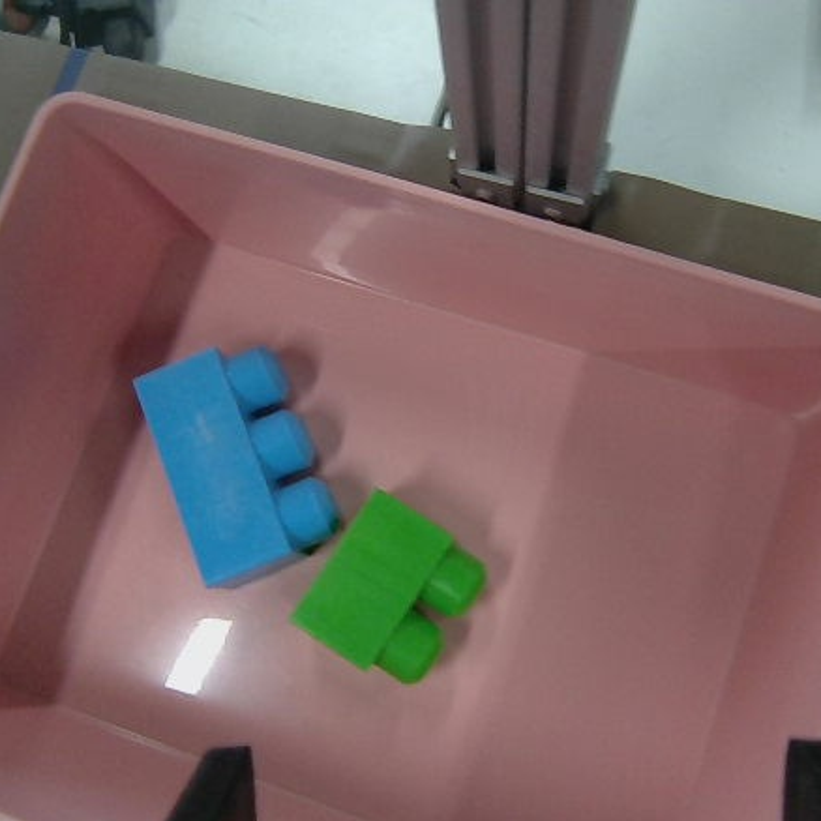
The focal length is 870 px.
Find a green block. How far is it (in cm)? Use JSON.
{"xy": [394, 563], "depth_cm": 34.8}
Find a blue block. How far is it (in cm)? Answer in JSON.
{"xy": [235, 450], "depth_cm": 35.7}
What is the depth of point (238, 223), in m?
0.381
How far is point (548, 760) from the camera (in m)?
0.363
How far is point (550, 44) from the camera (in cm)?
28.5
